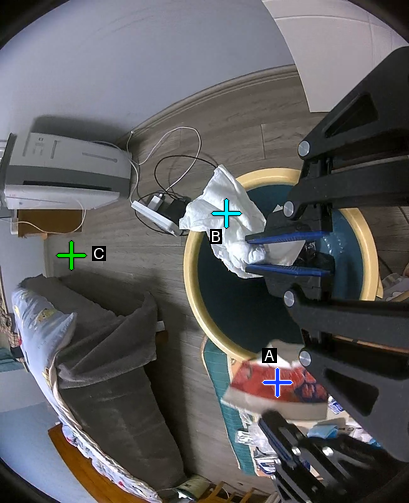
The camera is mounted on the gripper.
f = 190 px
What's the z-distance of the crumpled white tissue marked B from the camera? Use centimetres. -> 13 cm
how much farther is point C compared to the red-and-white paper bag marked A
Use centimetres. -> 123 cm
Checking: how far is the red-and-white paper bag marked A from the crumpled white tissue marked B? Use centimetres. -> 14 cm
